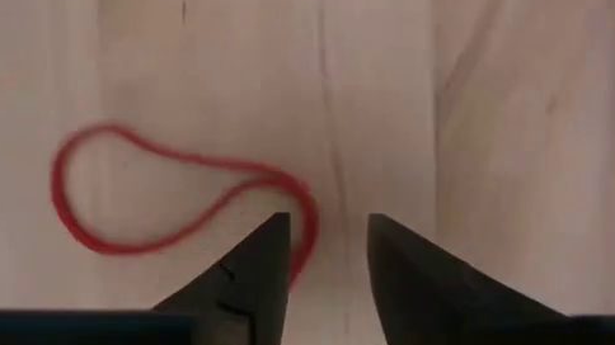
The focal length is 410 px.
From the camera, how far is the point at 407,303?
0.260 ft

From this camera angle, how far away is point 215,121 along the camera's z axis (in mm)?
115

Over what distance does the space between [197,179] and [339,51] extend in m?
0.054

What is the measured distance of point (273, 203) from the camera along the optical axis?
117 millimetres

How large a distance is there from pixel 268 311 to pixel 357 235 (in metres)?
0.056

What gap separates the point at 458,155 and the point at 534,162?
0.067 ft

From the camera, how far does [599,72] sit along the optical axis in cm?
10.9

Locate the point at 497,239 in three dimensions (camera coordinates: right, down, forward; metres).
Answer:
(0.052, 0.018, 0.115)

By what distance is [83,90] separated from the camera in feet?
0.379

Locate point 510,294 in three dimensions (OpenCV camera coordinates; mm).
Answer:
(32, 19, 65)

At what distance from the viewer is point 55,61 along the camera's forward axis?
0.377ft

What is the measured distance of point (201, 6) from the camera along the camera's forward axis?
0.111 m

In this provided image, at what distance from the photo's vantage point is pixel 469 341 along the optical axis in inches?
2.29

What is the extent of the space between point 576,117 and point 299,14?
0.259 feet

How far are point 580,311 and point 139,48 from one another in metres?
0.143

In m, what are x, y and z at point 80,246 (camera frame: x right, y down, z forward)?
(-0.067, 0.022, 0.121)

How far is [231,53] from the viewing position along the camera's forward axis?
0.369 ft

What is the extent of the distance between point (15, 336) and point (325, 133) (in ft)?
0.292
